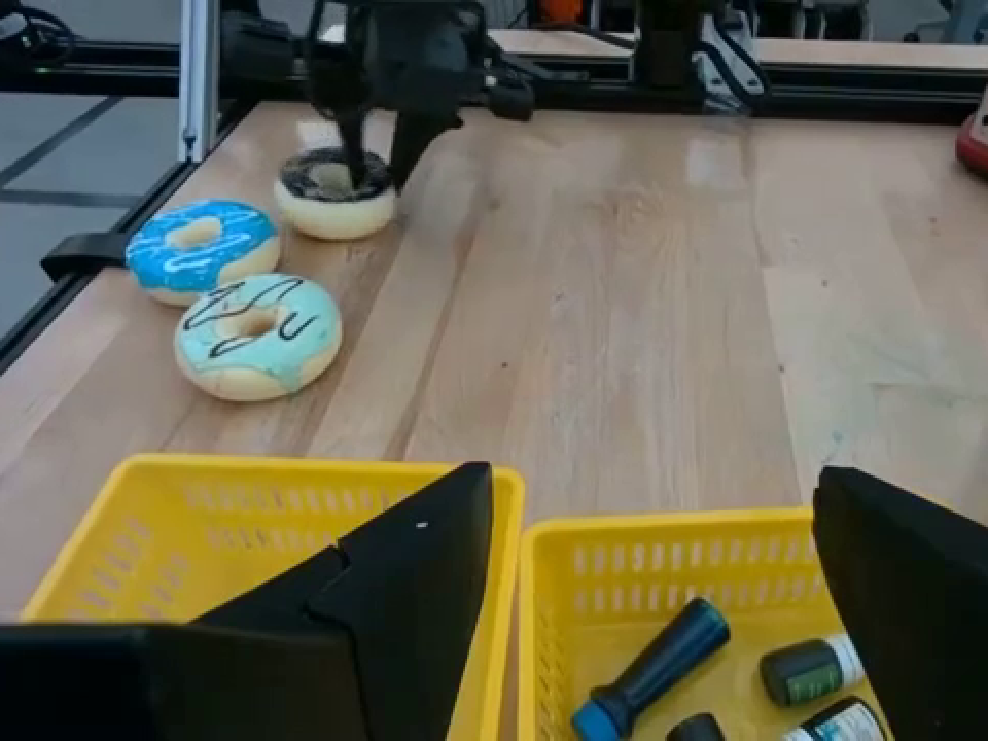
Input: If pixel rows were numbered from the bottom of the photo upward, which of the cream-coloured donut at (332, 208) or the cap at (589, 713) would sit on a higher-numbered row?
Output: The cream-coloured donut.
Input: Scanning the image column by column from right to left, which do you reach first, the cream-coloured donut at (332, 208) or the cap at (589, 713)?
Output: The cap.
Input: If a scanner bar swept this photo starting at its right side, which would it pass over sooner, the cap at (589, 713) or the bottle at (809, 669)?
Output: The bottle.
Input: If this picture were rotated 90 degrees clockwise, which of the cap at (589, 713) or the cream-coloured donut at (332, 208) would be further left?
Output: The cap.
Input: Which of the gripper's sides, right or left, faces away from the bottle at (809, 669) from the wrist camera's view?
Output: Left.
